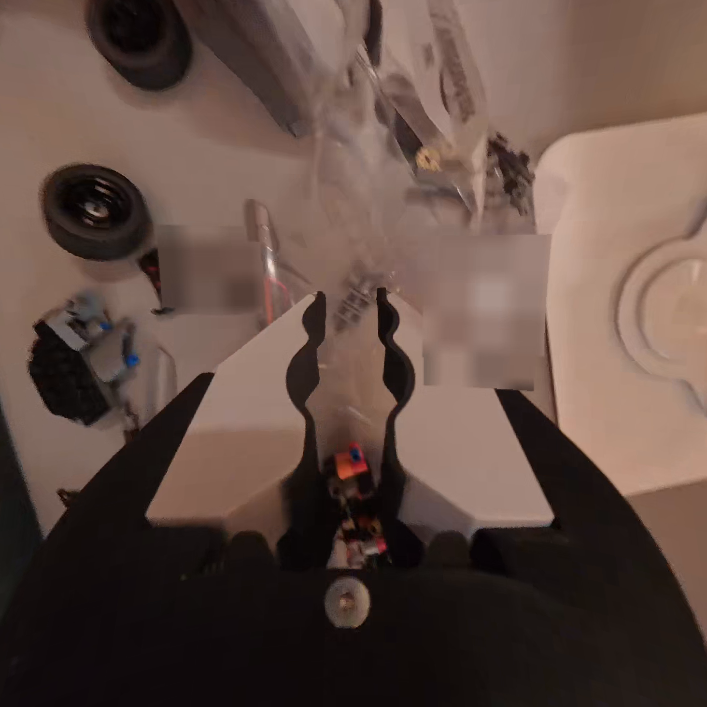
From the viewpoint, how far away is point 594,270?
0.236m

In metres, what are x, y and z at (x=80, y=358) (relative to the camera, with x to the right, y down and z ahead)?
(-0.147, 0.002, 0.209)

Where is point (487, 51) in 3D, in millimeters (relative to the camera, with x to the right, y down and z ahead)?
(76, -172, 211)

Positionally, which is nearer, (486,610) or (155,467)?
(486,610)

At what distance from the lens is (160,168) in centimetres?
20.9

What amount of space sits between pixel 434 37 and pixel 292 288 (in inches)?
5.35

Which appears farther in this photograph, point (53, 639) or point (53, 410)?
point (53, 410)

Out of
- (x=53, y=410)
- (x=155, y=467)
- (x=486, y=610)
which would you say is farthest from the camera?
(x=53, y=410)

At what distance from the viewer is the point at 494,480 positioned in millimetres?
70

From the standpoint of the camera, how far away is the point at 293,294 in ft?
0.745

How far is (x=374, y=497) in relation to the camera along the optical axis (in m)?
0.231

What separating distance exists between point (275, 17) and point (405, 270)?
13.3cm

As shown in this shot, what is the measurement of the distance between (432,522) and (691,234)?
0.273 m

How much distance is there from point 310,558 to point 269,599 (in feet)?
0.715

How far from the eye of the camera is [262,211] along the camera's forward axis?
214 millimetres

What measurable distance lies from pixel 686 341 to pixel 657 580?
0.247 metres

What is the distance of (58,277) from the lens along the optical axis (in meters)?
0.214

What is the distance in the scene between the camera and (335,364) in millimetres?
236

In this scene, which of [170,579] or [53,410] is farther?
[53,410]

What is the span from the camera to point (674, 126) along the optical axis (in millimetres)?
223

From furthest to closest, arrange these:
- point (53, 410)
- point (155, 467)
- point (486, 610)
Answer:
1. point (53, 410)
2. point (155, 467)
3. point (486, 610)

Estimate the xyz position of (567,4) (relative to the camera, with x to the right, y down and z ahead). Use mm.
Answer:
(121, -198, 209)

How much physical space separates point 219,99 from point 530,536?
9.52 inches
